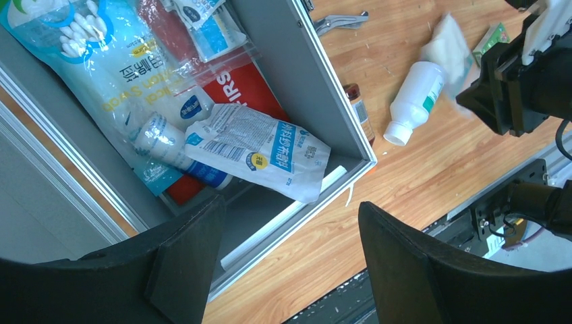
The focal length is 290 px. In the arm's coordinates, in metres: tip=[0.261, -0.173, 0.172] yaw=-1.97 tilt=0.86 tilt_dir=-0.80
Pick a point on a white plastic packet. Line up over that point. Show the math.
White plastic packet: pixel (261, 148)
Going straight down, the gripper lands at: (255, 183)
Error right in the picture: about 0.012 m
Error up in the picture: about 0.023 m
Picture right, in the arm's axes = (cos(yaw), sin(yaw)) = (cos(-1.97), sin(-1.97)) = (-0.389, -0.921)
Picture up, in the arm's axes = (-sin(yaw), cos(yaw)) = (0.921, -0.389)
Move = error right * picture right + error up * picture up = 0.012 * (-0.389, -0.921) + 0.023 * (0.921, -0.389) = (0.017, -0.020) m
New position = tip + move = (0.261, -0.173) + (0.017, -0.020) = (0.278, -0.193) m
Distance to move = sqrt(0.017^2 + (-0.020)^2) = 0.026 m
Already lined up (within 0.02 m)? 0.026 >= 0.02, so no
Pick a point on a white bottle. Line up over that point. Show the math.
White bottle: pixel (419, 91)
Going straight down, the gripper lands at: (255, 183)
Error right in the picture: about 0.216 m
Error up in the picture: about 0.088 m
Picture right, in the arm's axes = (cos(yaw), sin(yaw)) = (cos(-1.97), sin(-1.97)) = (-0.389, -0.921)
Picture up, in the arm's axes = (-sin(yaw), cos(yaw)) = (0.921, -0.389)
Move = error right * picture right + error up * picture up = 0.216 * (-0.389, -0.921) + 0.088 * (0.921, -0.389) = (-0.003, -0.233) m
New position = tip + move = (0.261, -0.173) + (-0.003, -0.233) = (0.258, -0.406) m
Distance to move = sqrt((-0.003)^2 + (-0.233)^2) = 0.233 m
Already lined up (within 0.02 m)? 0.233 >= 0.02, so no
